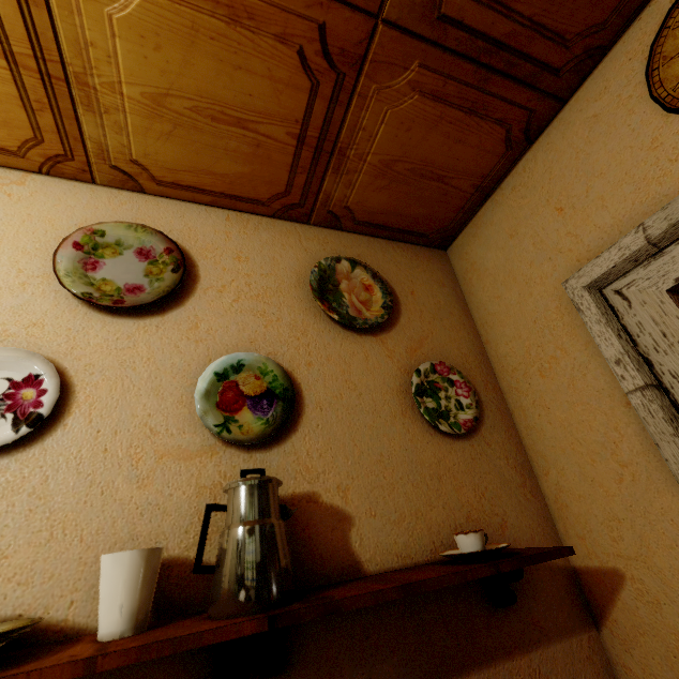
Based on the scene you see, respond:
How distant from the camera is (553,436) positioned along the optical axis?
4.11 ft

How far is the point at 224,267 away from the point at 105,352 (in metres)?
0.50

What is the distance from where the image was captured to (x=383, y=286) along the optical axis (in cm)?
150

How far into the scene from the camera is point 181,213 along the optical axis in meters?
1.38

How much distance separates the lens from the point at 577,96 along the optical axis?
1.25 metres

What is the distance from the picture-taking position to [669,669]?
2.99ft

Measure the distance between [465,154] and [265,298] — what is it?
1006 millimetres

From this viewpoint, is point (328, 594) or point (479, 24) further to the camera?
point (479, 24)

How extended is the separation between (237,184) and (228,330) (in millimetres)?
629

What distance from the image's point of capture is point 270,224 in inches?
59.9

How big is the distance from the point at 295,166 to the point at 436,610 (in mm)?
1557

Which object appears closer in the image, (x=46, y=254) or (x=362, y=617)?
(x=362, y=617)

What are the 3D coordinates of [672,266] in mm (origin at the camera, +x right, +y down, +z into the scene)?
(930, -205, 959)

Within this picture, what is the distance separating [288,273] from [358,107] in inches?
25.2

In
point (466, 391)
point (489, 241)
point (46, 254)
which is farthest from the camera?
point (489, 241)

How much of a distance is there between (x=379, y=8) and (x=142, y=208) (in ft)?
3.39

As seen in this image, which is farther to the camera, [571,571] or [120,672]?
[571,571]

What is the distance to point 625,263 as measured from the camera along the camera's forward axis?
1.05 m

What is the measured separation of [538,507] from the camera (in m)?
1.24

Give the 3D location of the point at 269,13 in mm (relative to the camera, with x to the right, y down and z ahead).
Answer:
(-195, -906, 956)

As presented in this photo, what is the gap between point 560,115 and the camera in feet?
4.28

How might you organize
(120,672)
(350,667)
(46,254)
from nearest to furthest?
1. (120,672)
2. (350,667)
3. (46,254)

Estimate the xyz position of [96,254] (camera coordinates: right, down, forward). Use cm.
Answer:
(-81, -28, 114)
